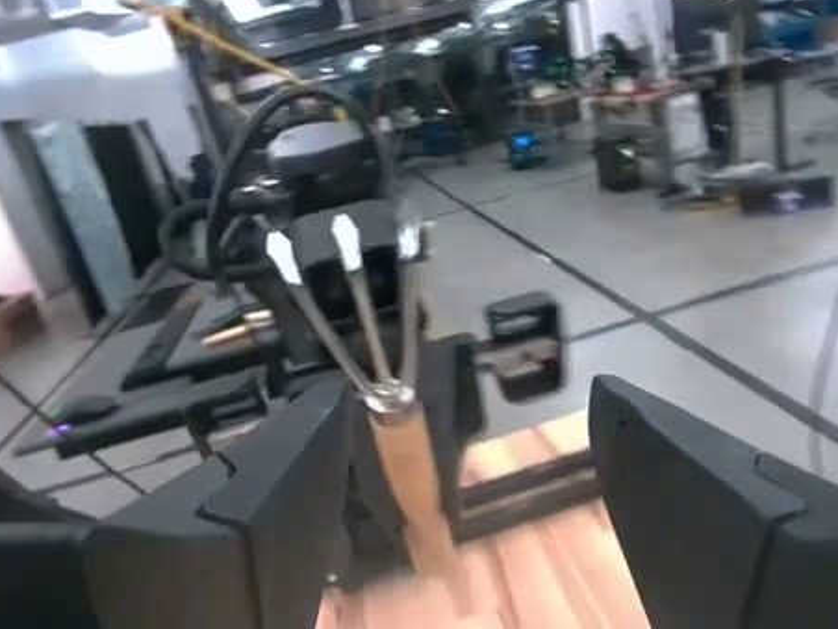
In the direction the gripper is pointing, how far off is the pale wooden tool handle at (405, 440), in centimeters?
About 6.9 cm.
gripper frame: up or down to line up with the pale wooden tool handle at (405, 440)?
Down.
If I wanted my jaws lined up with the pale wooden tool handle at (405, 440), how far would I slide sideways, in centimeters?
1.5 cm to the left.
